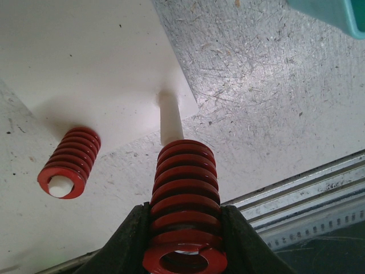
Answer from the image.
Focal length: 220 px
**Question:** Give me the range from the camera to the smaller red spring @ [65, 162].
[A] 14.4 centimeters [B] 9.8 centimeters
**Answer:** [A]

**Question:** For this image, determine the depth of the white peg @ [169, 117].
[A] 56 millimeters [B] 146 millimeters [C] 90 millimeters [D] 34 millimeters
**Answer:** [B]

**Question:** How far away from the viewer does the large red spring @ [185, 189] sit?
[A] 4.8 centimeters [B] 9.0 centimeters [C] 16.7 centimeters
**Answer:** [B]

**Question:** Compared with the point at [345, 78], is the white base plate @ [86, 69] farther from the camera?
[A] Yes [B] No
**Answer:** [B]

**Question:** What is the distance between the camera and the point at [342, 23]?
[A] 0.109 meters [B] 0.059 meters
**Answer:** [A]

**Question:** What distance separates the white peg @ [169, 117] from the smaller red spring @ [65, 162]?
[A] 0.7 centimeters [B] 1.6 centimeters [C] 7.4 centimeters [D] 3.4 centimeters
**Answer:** [C]

